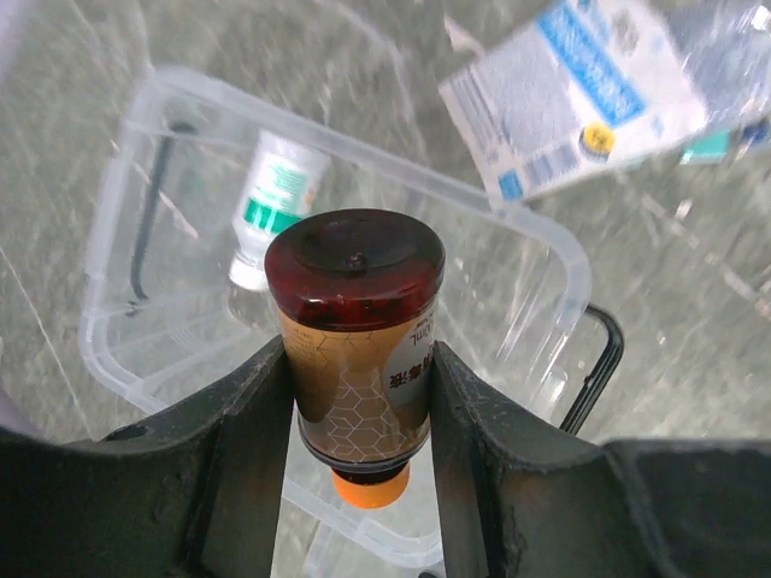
To fit around the brown bottle located at (x=354, y=276), the fingers should spread 4 centimeters.
The image puts the white bottle located at (x=287, y=171) at a depth of 28 centimeters.
Measured from the camera, the closer of the brown bottle located at (x=354, y=276) and the orange cap is the brown bottle.
The actual distance between the orange cap located at (x=381, y=494) and the brown bottle located at (x=354, y=276) is close to 8 centimeters.
